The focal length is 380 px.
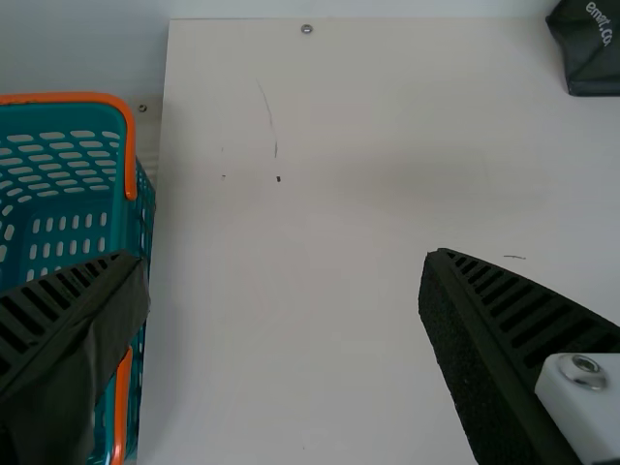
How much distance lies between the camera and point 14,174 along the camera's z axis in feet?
1.434

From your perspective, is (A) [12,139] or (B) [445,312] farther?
(A) [12,139]

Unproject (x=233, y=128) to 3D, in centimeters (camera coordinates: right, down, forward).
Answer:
(-8.5, -11.0, 42.3)

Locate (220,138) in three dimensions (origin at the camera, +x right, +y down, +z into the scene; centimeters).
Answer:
(-9.9, -9.8, 41.9)

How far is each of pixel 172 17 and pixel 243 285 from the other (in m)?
0.348

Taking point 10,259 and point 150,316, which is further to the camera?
point 10,259

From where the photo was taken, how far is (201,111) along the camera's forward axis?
1.406 feet

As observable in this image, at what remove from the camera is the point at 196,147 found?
0.414 m

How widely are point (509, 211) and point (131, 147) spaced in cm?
38.0

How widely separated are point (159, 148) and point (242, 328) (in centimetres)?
23.7

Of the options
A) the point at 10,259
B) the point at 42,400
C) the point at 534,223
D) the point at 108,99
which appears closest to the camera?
the point at 42,400

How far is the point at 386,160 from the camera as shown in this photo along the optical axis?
0.417 meters

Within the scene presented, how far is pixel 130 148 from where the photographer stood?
32.7 cm

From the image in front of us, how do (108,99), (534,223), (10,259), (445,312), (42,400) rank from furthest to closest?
(10,259), (534,223), (108,99), (445,312), (42,400)

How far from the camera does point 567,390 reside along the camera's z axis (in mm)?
60

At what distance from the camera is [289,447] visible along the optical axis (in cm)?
32.2

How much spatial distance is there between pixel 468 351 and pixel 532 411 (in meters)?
0.019

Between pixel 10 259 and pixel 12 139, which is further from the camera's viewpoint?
pixel 10 259

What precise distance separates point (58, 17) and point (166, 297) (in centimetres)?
37.4

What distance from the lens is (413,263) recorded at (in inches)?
14.93

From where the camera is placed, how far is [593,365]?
0.064 metres

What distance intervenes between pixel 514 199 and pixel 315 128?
232 millimetres

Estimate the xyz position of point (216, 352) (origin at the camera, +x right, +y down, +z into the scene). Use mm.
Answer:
(-86, 115, 345)
